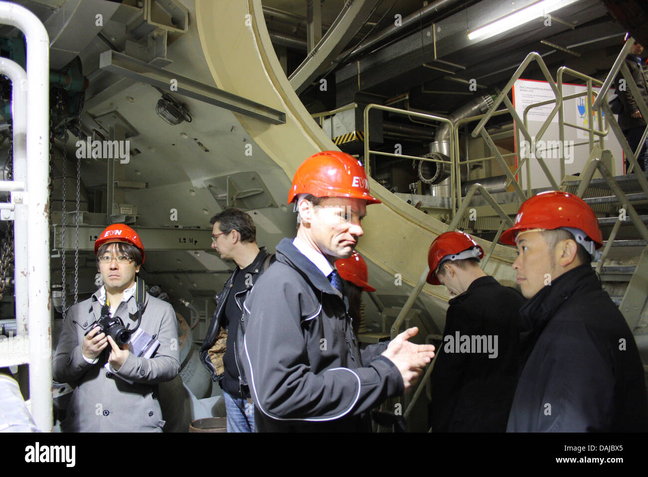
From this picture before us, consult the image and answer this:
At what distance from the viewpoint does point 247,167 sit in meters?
3.52

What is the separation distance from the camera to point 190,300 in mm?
5488

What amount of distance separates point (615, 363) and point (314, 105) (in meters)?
10.6

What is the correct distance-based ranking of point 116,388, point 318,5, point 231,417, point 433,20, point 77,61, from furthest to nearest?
point 433,20
point 318,5
point 77,61
point 231,417
point 116,388

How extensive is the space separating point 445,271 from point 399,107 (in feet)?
28.0

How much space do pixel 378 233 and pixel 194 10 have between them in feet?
7.06

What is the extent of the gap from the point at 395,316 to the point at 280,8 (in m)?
6.76

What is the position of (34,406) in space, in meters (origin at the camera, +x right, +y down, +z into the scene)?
(-0.70, 0.41, 1.07)

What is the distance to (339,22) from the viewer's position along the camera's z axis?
16.4ft

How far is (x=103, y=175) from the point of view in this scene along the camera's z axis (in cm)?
477

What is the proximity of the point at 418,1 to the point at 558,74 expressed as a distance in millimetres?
5439

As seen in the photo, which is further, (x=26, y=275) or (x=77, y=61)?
(x=77, y=61)

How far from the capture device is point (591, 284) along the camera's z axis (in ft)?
5.13

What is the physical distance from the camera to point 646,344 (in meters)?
2.98

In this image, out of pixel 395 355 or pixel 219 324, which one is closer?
pixel 395 355

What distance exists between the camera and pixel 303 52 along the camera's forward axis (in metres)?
10.1

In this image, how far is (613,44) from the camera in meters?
8.30

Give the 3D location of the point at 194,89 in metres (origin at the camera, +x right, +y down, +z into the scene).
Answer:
(-0.84, -0.97, 2.89)

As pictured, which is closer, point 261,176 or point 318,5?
point 261,176

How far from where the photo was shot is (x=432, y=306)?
4.10m

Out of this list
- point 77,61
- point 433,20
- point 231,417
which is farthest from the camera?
point 433,20

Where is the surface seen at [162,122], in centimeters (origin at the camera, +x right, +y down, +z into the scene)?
(-125, -89, 341)

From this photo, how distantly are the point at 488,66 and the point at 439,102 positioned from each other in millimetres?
1668
